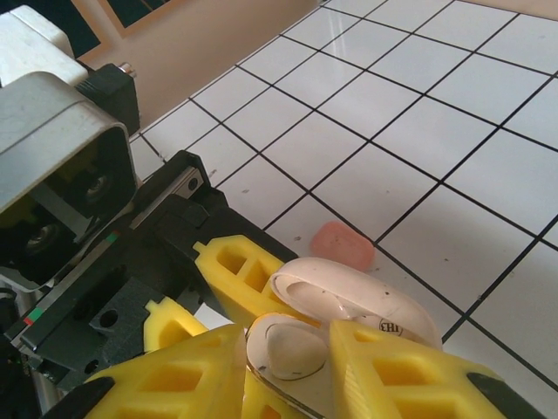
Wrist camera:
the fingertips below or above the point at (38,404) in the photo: Above.
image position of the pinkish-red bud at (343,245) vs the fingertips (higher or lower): Higher.
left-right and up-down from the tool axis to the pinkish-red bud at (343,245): 5.8 cm to the right, 10.1 cm down.
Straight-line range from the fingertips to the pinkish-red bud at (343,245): 24.2 cm.
